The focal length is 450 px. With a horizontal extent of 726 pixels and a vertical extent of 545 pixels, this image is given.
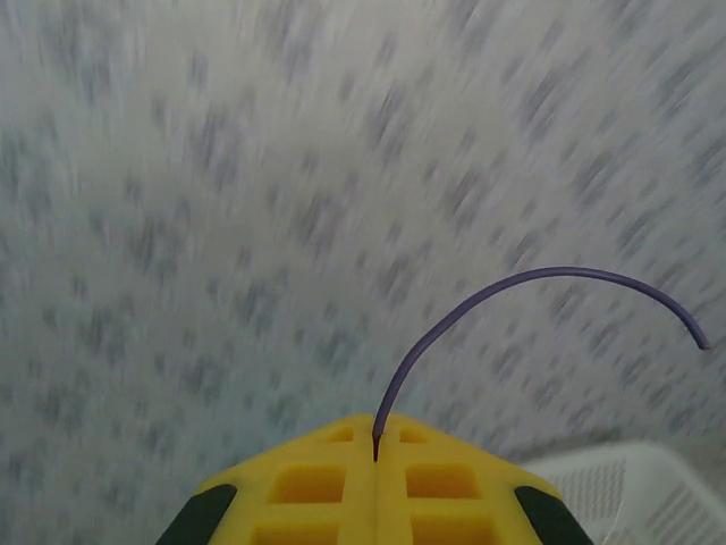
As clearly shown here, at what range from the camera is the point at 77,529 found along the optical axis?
0.450 metres

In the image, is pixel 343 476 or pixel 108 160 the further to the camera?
pixel 108 160

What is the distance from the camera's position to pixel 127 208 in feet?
0.963

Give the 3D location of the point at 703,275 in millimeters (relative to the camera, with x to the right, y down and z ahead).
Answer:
(355, 2, 465)

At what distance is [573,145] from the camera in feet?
1.139

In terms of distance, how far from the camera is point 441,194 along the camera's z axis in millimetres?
343

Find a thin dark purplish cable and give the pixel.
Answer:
[545,273]

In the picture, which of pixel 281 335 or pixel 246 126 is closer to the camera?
pixel 246 126

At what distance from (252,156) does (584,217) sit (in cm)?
28.3

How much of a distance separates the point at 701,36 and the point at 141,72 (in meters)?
0.387

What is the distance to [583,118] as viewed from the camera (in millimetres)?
337

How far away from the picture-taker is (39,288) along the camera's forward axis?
0.308 metres

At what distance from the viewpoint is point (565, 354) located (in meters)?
0.481

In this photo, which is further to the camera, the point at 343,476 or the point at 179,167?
the point at 179,167

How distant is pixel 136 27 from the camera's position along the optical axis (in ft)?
0.799

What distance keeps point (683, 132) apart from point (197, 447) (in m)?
0.516

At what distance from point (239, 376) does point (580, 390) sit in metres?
0.389

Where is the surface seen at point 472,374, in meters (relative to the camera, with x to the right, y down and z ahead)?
(0.108, 0.105, 0.461)
